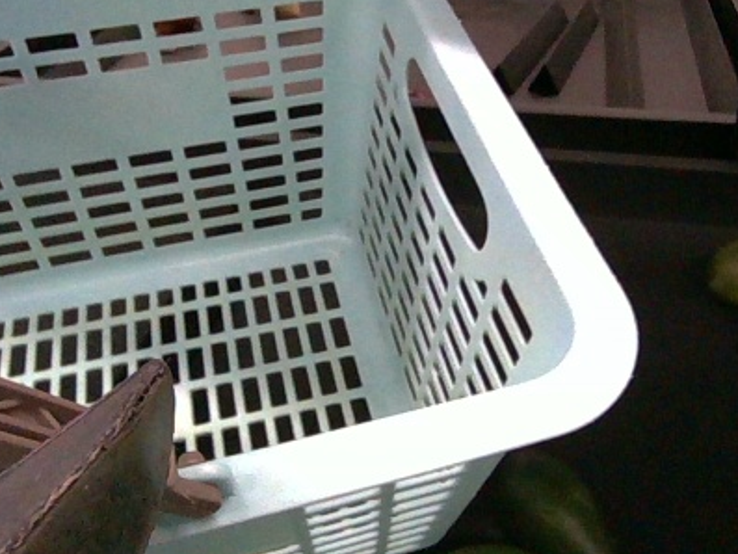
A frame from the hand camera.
<question>Please determine how far apart the surface at (510, 289) and the surface at (155, 382) are. (Unit: cm) Leave out the unit.</question>
<answer>19.4</answer>
<question>Would the surface at (28, 489) be farther from the viewpoint than the surface at (103, 287)? (yes/no)</question>
<answer>No.</answer>
<question>how far apart the surface at (212, 25) and the surface at (160, 149)
(Unit: cm) Leave out the unit.</question>
<answer>8.0</answer>
<question>The surface at (160, 149) is how far from the camera, in cm? Leave out the unit.</question>
<answer>41.1</answer>
<question>Checking: how far is the surface at (155, 382) from my camera right now, in cm? Leave out the unit.</question>
<answer>9.6</answer>
<question>20 cm: is the surface at (175, 184) farther than that from the camera? (yes/no)</question>
<answer>Yes.</answer>
<question>How far away does the surface at (212, 25) sit from the point where this was shot, in cm? Leave out the unit.</question>
<answer>36.7</answer>
